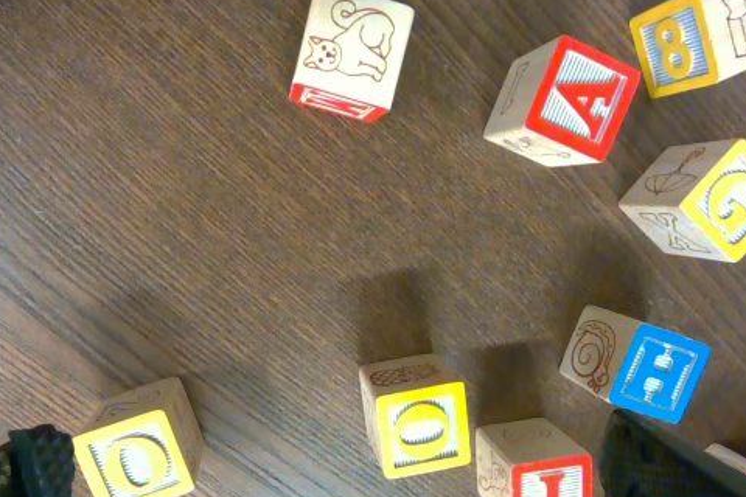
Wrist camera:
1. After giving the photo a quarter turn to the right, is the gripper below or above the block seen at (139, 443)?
below
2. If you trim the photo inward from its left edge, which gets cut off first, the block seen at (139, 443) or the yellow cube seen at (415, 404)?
the block
